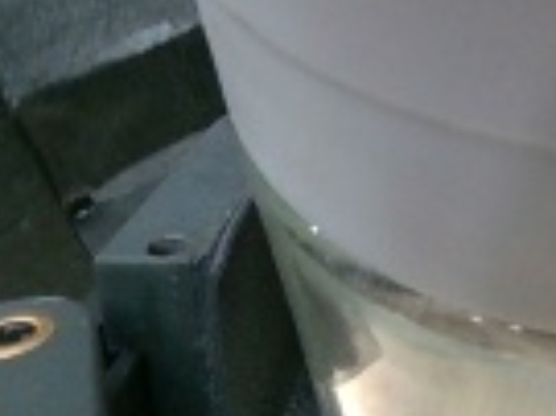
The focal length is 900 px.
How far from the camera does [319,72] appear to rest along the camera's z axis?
0.055 meters

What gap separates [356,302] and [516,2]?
0.033 metres

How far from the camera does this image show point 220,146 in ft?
0.309

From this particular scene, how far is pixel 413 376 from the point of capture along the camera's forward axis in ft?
0.236

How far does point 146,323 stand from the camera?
3.11 inches

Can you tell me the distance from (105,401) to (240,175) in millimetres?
27

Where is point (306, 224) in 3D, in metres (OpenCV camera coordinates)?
(0.002, 0.001, 0.069)

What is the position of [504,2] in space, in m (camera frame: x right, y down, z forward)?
(0.011, -0.010, 0.043)

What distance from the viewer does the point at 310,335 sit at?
8.4 centimetres

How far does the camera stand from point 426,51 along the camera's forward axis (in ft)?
0.157

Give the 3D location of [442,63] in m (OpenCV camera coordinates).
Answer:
(0.009, -0.008, 0.048)

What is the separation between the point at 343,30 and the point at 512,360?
2.8cm

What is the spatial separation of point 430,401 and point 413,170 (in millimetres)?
25

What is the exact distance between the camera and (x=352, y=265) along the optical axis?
0.220 ft

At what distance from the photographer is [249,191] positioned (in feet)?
0.279

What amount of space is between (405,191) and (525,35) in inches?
0.62

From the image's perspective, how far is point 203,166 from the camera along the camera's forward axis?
3.59 inches

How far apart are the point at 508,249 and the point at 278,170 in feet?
0.064
